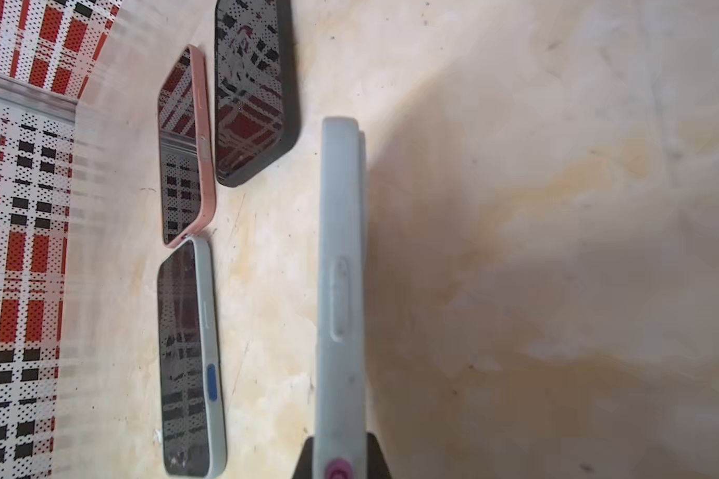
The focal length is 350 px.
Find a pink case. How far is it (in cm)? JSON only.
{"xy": [184, 122], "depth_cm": 28.0}
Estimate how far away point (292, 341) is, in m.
0.181
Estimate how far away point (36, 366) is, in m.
0.597
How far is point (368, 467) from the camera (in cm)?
7.8
